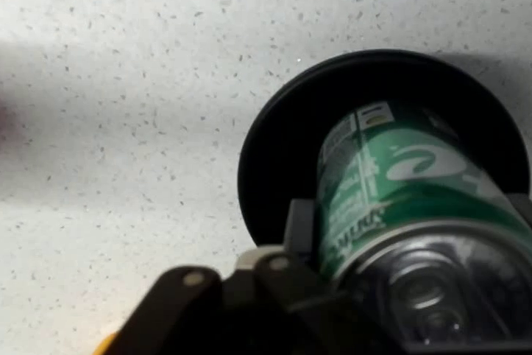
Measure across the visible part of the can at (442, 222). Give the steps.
Actual size ≈ 5.5 cm
Opposite edges: (318, 222), (525, 222)
Apparent size = 525 − 318 = 207 px
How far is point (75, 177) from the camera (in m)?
0.308
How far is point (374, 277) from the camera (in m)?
0.130
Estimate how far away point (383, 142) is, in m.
0.167
